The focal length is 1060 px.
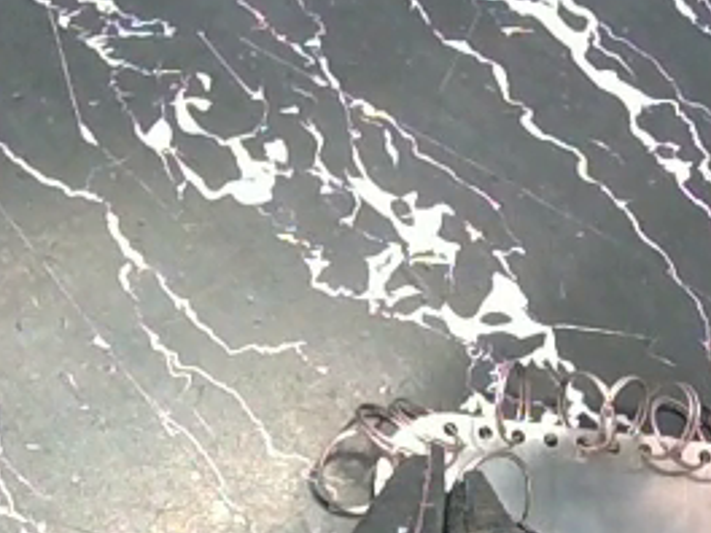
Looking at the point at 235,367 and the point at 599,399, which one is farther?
the point at 599,399

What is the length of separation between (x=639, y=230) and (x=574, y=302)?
0.038m

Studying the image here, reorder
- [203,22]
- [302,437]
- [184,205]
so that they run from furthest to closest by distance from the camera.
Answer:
[203,22], [184,205], [302,437]

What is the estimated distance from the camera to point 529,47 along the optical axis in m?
0.363

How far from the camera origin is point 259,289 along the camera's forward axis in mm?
301

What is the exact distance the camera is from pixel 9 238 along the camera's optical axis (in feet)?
0.956

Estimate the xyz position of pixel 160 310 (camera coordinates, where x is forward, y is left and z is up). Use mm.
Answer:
(291, 52, -12)

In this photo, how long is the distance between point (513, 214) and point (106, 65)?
0.129 m

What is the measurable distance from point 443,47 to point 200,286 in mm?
120

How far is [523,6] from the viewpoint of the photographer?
369 mm

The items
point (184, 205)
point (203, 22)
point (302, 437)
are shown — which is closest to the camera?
point (302, 437)

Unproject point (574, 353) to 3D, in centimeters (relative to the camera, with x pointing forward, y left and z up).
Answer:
(31.4, -6.6, -2.6)

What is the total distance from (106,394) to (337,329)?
0.065m

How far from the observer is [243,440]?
0.281 meters

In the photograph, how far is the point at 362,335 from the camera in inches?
11.87

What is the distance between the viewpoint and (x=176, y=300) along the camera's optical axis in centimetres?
29.4

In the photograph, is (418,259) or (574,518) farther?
(418,259)

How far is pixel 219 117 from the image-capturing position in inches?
12.70

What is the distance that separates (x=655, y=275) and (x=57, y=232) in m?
0.181

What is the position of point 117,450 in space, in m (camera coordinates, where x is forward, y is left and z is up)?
(0.272, 0.060, -0.047)

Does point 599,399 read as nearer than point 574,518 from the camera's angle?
No

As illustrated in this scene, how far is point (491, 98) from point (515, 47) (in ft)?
0.082

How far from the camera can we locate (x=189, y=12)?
33.6cm
